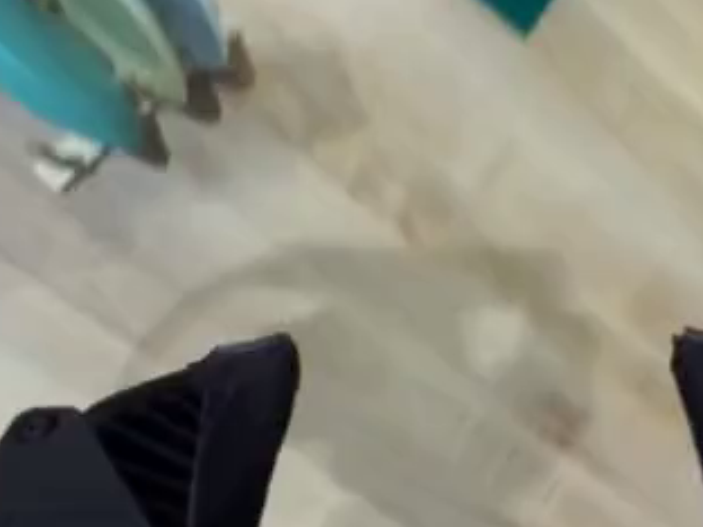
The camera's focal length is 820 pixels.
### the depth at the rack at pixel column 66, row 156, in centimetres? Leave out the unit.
43.8

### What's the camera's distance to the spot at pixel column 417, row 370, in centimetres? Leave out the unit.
47.7

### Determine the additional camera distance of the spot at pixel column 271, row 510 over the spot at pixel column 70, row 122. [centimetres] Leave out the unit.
11.2

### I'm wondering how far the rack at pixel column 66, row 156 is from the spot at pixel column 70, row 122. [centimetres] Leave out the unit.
8.7

